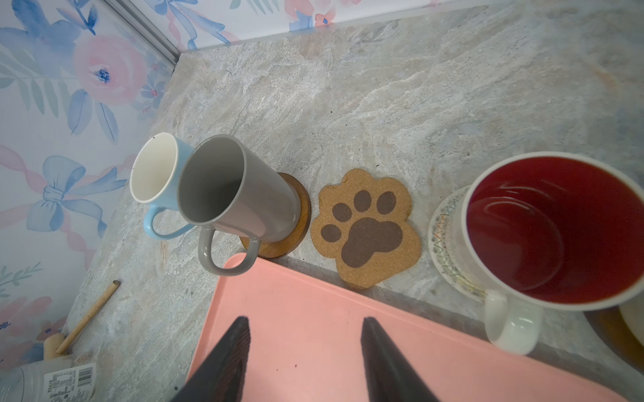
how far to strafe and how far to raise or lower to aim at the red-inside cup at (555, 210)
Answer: That's 193 millimetres to the right and 5 millimetres up.
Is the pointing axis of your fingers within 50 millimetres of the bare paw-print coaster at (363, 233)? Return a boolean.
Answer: False
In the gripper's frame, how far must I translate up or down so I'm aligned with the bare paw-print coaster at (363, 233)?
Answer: The up/down offset of the bare paw-print coaster at (363, 233) from the tool axis, in the gripper frame, is 55 millimetres down.
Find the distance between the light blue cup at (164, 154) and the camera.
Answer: 299 millimetres.
